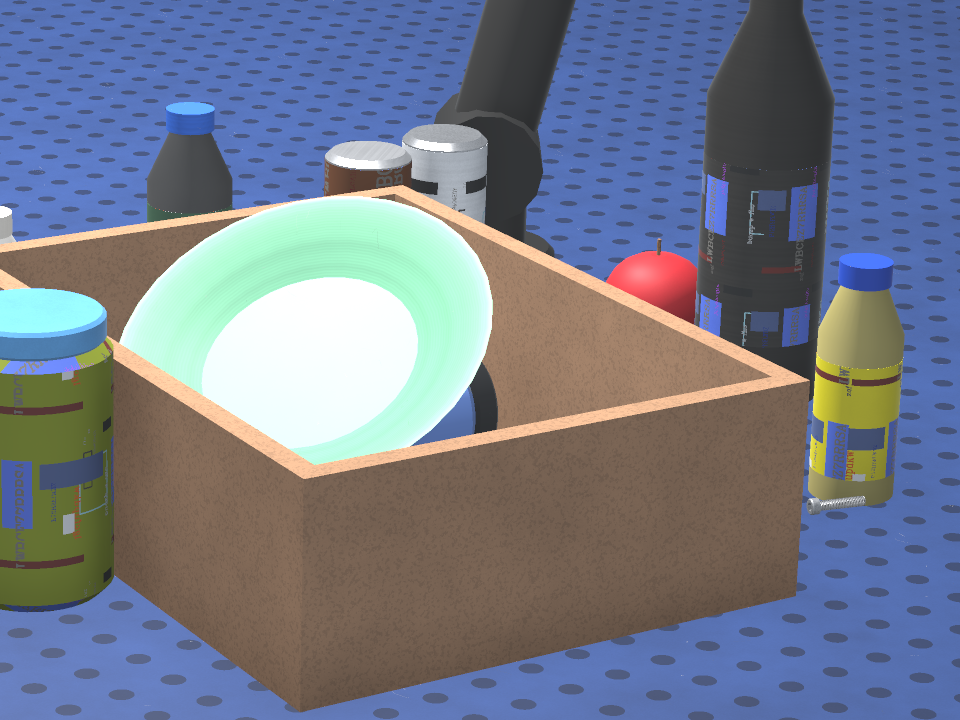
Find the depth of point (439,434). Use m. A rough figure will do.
2.0

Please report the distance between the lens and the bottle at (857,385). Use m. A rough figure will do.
2.0

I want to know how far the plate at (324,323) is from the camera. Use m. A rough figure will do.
1.9

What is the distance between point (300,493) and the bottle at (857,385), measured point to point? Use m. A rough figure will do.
0.4

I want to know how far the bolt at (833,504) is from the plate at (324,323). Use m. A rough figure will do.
0.3

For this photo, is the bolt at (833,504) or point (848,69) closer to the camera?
bolt at (833,504)

